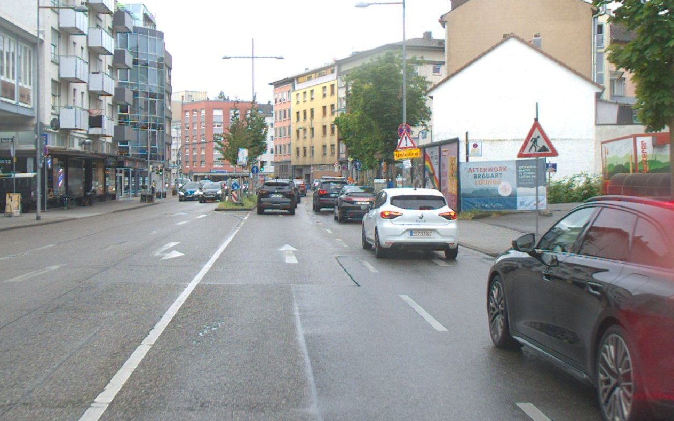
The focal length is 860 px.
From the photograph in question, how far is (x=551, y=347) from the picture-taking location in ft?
23.3

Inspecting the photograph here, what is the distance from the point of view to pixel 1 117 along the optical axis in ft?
151

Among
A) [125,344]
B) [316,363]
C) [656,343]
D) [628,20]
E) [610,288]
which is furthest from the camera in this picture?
[628,20]

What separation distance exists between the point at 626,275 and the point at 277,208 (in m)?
35.2

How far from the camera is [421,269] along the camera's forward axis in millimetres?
17643

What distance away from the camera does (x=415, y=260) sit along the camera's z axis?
58.4 ft

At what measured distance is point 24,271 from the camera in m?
14.9

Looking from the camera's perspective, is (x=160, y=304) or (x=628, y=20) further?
(x=628, y=20)

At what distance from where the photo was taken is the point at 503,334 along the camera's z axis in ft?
27.2

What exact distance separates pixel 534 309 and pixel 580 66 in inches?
2295

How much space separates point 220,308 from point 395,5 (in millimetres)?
28050

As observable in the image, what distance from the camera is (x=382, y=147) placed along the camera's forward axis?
39.8 metres

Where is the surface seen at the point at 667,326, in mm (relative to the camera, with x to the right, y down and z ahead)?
(1839, 612, 4919)

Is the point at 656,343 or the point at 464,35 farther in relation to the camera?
the point at 464,35

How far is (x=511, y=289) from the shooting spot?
8161 millimetres

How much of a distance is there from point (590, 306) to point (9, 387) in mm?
4270

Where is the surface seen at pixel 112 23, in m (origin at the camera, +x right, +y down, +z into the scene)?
(-17.29, -13.70, 65.18)

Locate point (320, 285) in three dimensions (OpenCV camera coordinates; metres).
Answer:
(-0.25, 1.07, 12.97)

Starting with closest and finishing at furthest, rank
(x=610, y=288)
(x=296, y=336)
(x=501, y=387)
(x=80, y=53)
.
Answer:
(x=610, y=288)
(x=501, y=387)
(x=296, y=336)
(x=80, y=53)

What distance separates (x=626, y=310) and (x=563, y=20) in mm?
60498

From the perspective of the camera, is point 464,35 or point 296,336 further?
point 464,35

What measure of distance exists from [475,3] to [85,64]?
29198 millimetres

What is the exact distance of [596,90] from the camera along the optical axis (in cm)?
5437
